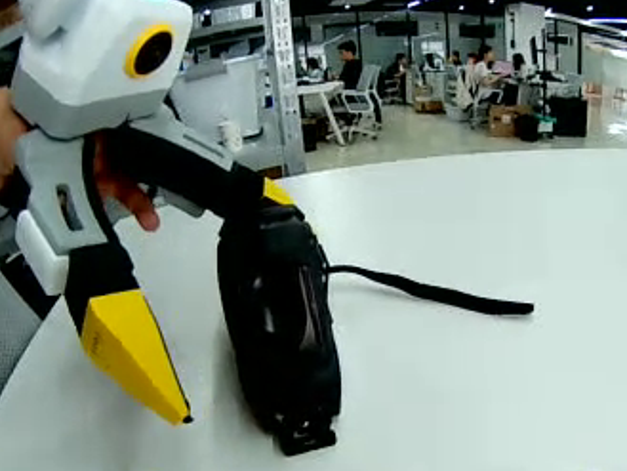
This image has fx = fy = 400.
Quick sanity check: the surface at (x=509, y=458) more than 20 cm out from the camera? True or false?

false

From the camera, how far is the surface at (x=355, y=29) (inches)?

217.1 in

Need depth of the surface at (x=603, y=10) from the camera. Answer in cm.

433.4 cm

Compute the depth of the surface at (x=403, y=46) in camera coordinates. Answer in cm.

552.9 cm

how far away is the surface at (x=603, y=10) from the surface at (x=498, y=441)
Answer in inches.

275.7 in

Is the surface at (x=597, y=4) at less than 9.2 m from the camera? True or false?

true

